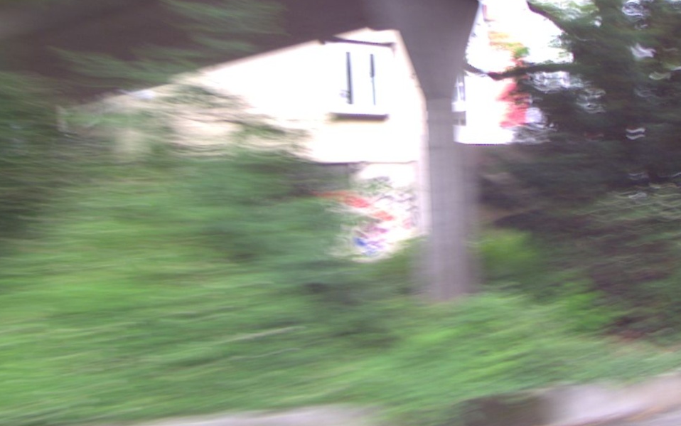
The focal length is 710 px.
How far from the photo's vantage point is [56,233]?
5.43 metres

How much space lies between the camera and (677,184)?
353 inches

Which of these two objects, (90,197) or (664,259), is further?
(664,259)

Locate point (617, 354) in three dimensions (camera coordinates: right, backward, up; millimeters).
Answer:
(2465, -6111, -1210)

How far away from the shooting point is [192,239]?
5.25m

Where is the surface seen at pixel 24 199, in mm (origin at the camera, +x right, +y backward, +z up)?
(-3144, -7218, 118)

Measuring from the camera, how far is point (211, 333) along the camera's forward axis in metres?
4.66

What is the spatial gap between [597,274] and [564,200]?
925 millimetres

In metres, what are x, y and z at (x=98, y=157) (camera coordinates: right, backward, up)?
(-2.10, -6.30, 0.46)

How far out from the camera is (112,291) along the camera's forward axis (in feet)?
15.2

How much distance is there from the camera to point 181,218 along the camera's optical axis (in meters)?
5.16

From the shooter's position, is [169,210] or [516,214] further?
[516,214]

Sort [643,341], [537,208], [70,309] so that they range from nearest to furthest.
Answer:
1. [70,309]
2. [643,341]
3. [537,208]

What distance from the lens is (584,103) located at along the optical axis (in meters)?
9.99

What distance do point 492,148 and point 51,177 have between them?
20.8 feet

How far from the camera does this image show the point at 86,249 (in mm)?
5179

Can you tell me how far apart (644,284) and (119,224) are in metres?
5.52

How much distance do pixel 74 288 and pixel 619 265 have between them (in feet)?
19.8

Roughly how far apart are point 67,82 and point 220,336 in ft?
25.5

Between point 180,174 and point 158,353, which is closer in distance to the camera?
point 158,353

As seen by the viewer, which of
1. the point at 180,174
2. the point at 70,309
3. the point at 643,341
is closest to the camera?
the point at 70,309

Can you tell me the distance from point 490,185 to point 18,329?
6497mm

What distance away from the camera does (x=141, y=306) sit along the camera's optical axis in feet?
15.3
